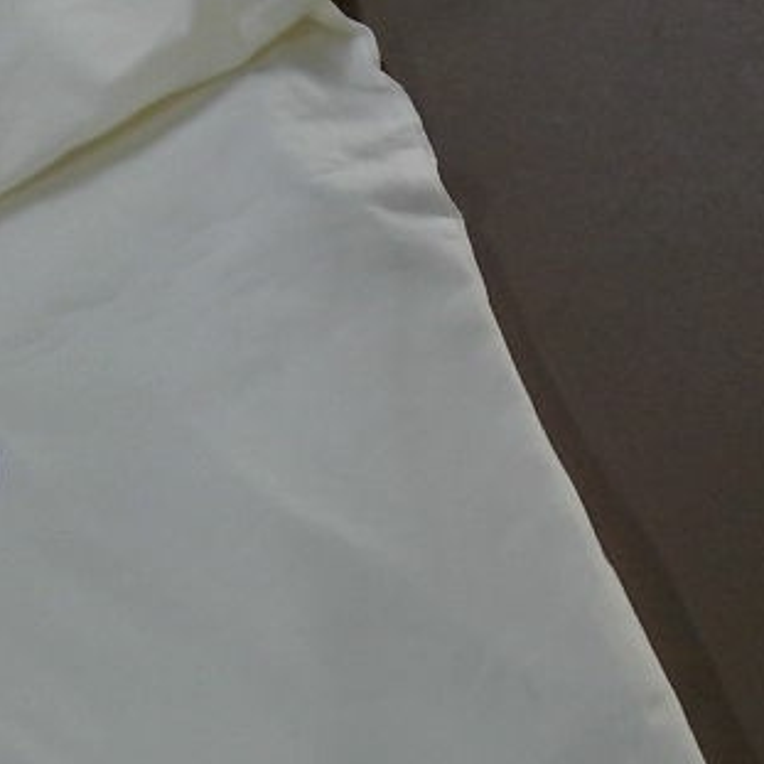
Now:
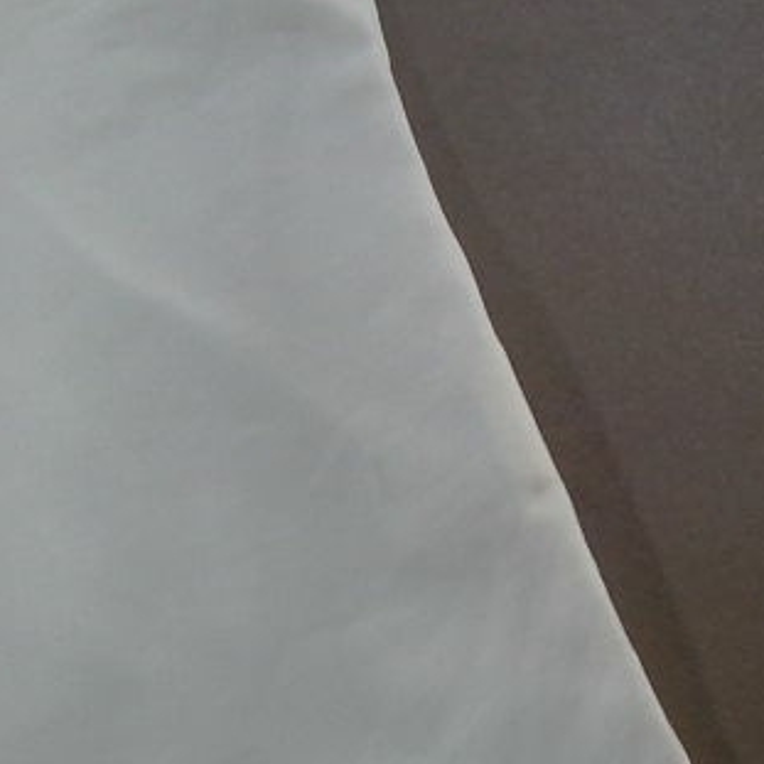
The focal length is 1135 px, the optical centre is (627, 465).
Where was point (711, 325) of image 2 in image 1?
out of view
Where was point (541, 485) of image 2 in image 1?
[657, 698]
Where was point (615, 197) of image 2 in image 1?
[689, 419]
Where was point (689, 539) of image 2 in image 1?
out of view
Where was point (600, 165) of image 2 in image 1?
[674, 389]
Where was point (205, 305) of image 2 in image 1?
[364, 535]
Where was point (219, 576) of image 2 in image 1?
out of view
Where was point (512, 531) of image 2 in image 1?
[635, 733]
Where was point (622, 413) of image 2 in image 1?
[713, 620]
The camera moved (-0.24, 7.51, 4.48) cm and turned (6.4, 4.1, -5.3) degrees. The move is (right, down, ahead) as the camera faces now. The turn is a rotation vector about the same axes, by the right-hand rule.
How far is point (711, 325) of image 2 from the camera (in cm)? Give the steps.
In image 1: out of view, so can't triangulate
Depth by eye ≈ 21.7 cm
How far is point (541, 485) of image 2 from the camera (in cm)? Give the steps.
In image 1: (657, 698)
Lens distortion: small
Without the rotation = (657, 698) rotated by (-6.4, -4.1, 5.3) degrees = (547, 832)
Parallax in y = 832 - 485 = 347 px
Pixels from centre = 832 - 465 = 367 px
Depth = (focal length · move down - pixels from centre · move ahead) / parallax = (1135 · 7.51 - 367 · 4.48) / 347 = (8523.85 - 1644.16) / 347 = 6879.69 / 347 = 19.8 cm
